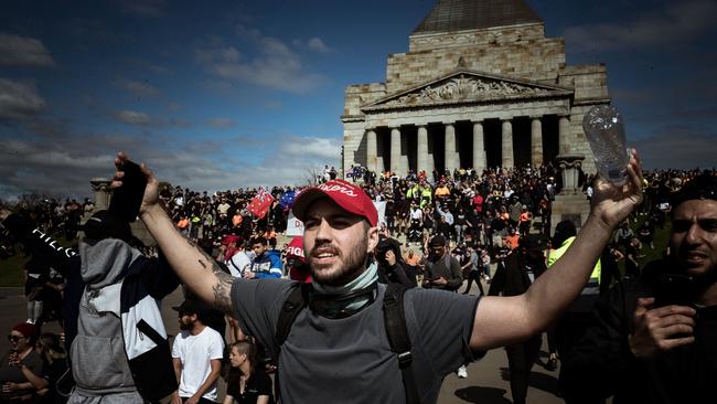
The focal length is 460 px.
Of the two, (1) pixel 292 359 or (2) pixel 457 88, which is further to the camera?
(2) pixel 457 88

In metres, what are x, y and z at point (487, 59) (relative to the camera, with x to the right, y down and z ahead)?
(12.12, -13.48, 43.22)

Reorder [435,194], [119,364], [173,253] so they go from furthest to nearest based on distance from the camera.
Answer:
[435,194], [119,364], [173,253]

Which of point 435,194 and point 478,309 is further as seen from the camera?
point 435,194

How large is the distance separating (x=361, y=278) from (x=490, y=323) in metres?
0.56

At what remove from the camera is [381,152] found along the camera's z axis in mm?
42406

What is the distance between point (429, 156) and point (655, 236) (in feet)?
82.0

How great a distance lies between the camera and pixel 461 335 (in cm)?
181

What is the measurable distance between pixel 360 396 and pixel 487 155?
1760 inches

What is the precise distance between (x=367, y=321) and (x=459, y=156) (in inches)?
1671

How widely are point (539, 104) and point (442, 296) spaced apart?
3907 centimetres

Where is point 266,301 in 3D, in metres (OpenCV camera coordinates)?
(-0.45, 0.48, 2.22)

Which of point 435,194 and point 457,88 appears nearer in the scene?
point 435,194

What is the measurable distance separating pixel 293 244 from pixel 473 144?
1361 inches

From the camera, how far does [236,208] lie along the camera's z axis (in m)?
23.1

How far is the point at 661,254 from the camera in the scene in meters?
15.3

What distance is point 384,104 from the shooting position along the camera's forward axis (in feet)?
133

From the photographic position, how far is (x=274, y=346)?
2121 millimetres

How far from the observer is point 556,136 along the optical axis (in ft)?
132

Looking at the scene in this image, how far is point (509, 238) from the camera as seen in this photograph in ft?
45.5

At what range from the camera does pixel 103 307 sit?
3.32 metres

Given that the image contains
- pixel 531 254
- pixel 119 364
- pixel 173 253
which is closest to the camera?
pixel 173 253

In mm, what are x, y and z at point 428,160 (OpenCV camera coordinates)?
(6278, -3707, 41062)
